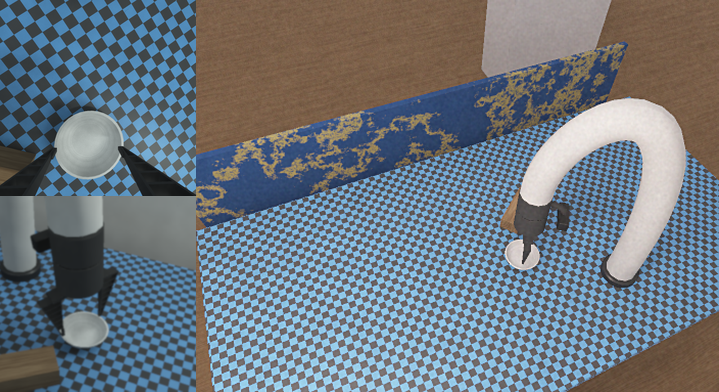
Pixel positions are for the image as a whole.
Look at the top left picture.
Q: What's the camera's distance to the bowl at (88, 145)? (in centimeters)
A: 16.2 centimeters
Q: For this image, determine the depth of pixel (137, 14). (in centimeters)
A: 17.2 centimeters
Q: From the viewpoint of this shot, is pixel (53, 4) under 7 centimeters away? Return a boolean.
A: False
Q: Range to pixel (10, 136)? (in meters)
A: 0.144 meters
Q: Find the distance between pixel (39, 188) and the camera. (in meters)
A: 0.155 meters
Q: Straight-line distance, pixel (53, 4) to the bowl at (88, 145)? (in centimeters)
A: 19.4 centimeters
